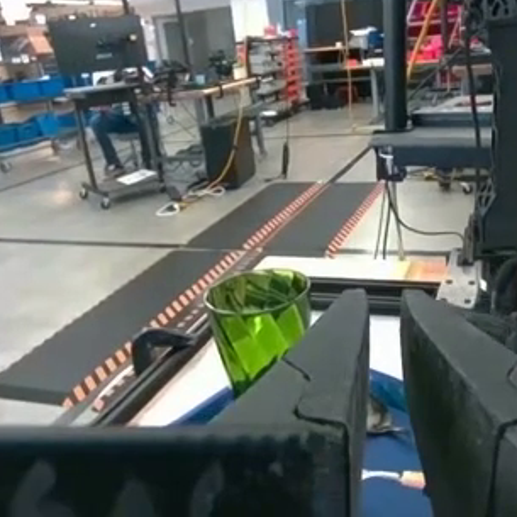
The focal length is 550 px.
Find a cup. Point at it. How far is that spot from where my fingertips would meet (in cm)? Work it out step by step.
Where the fingertips would meet: pixel (384, 313), depth ≈ 11.0 cm
Cup: pixel (278, 304), depth ≈ 51.9 cm
Ahead = object depth - fingertip depth = 51.9 - 11.0 = 40.9 cm
Right of the fingertips ≈ -6.2 cm
Down from the fingertips ≈ 6.3 cm
Distance = √(ahead² + right² + down²) = √(40.9² + (-6.2)² + 6.3²) = 41.8 cm
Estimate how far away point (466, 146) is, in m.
1.107
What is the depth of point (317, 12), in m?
5.747
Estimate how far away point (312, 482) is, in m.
0.035
